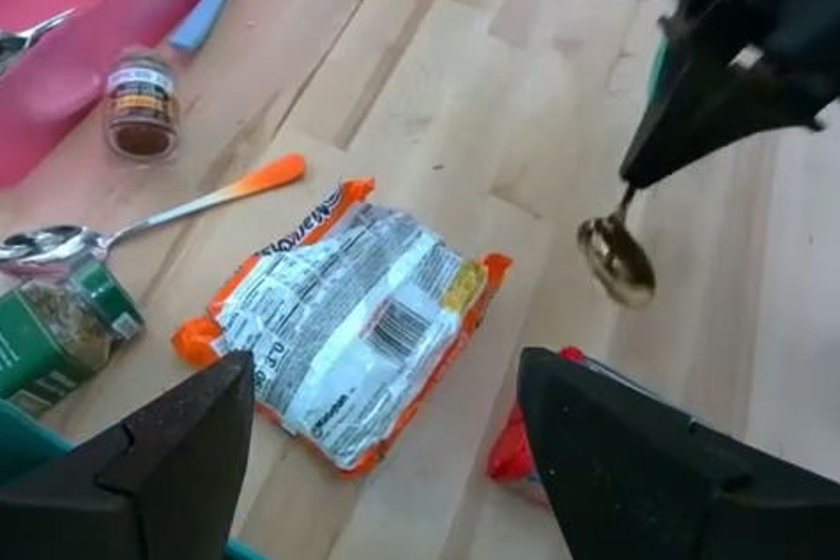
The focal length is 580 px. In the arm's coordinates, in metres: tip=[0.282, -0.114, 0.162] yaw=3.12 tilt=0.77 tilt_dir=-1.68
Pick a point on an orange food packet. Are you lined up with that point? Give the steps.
Orange food packet: at (354, 302)
Where the gripper would land if it went straight down: (333, 456)
Error right in the picture ~ 0.009 m
Error up in the picture ~ 0.067 m
Picture right, in the arm's axes = (cos(yaw), sin(yaw)) = (cos(3.12), sin(3.12)) = (-1.000, 0.022)
Picture up, in the arm's axes = (-sin(yaw), cos(yaw)) = (-0.022, -1.000)
Move = error right * picture right + error up * picture up = 0.009 * (-1.000, 0.022) + 0.067 * (-0.022, -1.000) = (-0.010, -0.067) m
Goal = tip + move = (0.282, -0.114) + (-0.010, -0.067) = (0.272, -0.181) m
Length of the move = sqrt((-0.010)**2 + (-0.067)**2) = 0.068 m
Lined up (within 0.02 m)? 0.068 >= 0.02, so no
